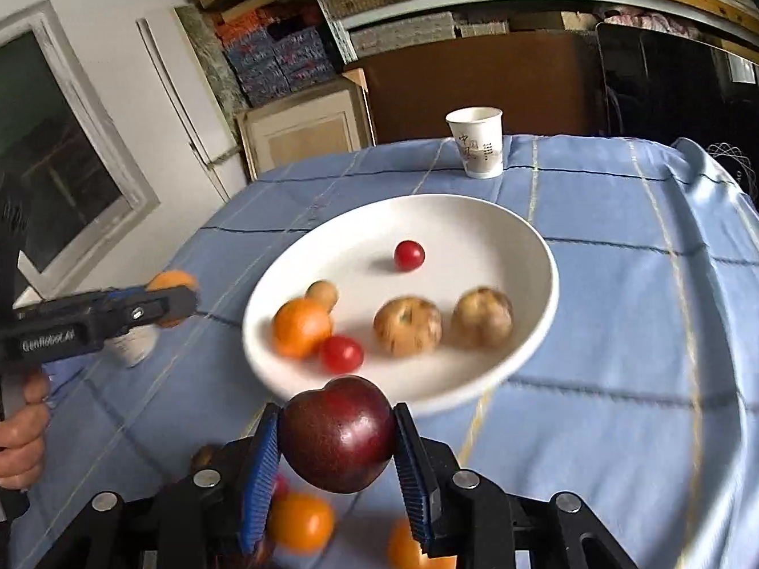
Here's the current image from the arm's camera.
Operator: The dark red plum width?
Robot: 3.9 cm.
Operator: Which of these two is further from the camera: the dark red plum, the cherry tomato?
Robot: The cherry tomato.
